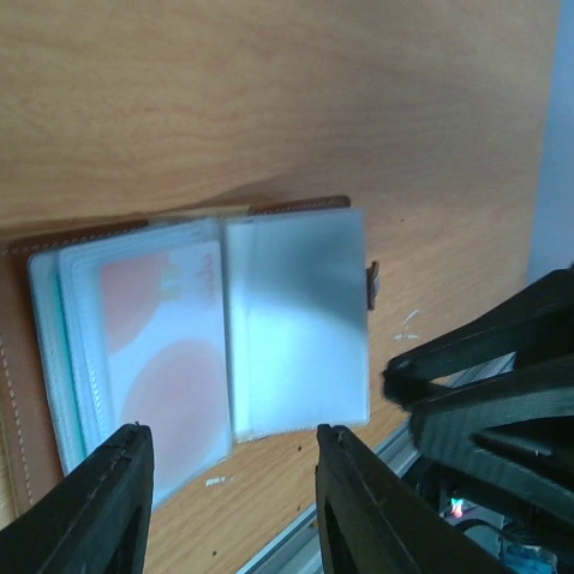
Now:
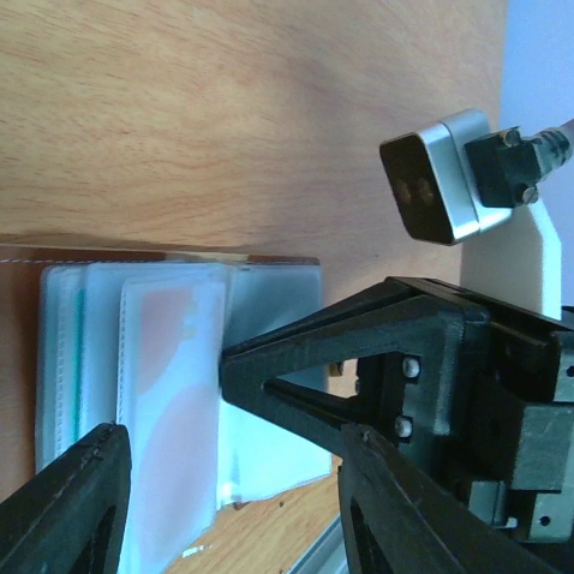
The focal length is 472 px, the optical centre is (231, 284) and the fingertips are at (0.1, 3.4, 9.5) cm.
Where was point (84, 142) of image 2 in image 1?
[114, 120]
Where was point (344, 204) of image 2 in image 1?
[367, 170]
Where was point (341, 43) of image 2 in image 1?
[367, 9]
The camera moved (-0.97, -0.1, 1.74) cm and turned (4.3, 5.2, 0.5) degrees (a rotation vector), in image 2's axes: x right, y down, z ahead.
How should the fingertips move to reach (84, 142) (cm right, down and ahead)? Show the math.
Same point in image 1: (114, 120)
Lens distortion: small
Corrected for the turn = (114, 120) rotated by (-4.3, -5.2, -0.5) degrees = (69, 156)
Shift in x = 69 − 84 = -15 px
Pixels from centre = 69 − 231 = -162 px
Depth = (focal length × move right − pixels from centre × move ahead) / shift = (472 × (-0.97) − (-162) × 1.74) / (-15) = (-457.84 − (-281.88)) / (-15) = -175.96 / (-15) = 11.7 cm
Right of the camera = (x − centre x) × depth / focal length = (84 − 231) × 11.7 / 472 = -3.6 cm
Down from the camera = (y − centre y) × depth / focal length = (142 − 284) × 11.7 / 472 = -3.5 cm
From the fingertips = (right, down, depth) − fingertips = (-3.6, -3.5, 11.7) − (0.1, 3.4, 9.5) = (-3.7, -6.9, 2.2) cm
If I closed now, would that point be between the fingertips? no
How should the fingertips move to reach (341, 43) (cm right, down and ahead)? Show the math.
Same point in image 1: (367, 9)
Lens distortion: small
Corrected for the turn = (367, 9) rotated by (-4.3, -5.2, -0.5) degrees = (315, 59)
Shift in x = 315 − 341 = -26 px
Pixels from centre = 315 − 231 = 84 px
Depth = (focal length × move right − pixels from centre × move ahead) / shift = (472 × (-0.97) − 84 × 1.74) / (-26) = (-457.84 − 146.16) / (-26) = -604 / (-26) = 23.2 cm
Right of the camera ≈ 5.5 cm
Down from the camera ≈ -12.0 cm
From the fingertips = (right, down, depth) − fingertips = (5.5, -12.0, 23.2) − (0.1, 3.4, 9.5) = (5.4, -15.4, 13.7) cm
If I closed now, would that point be between the fingertips? no
